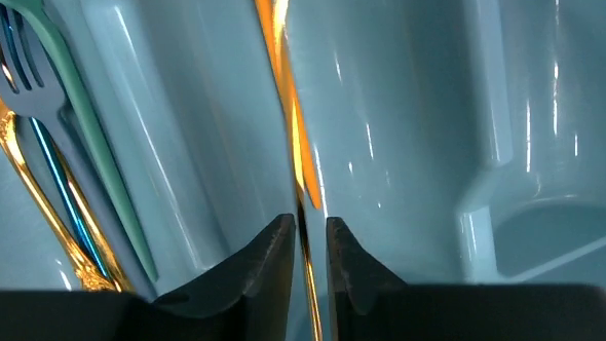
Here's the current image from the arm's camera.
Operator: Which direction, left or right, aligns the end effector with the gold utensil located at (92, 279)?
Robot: Left
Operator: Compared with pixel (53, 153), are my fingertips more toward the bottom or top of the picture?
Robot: Bottom
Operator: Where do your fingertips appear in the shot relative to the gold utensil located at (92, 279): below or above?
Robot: Above
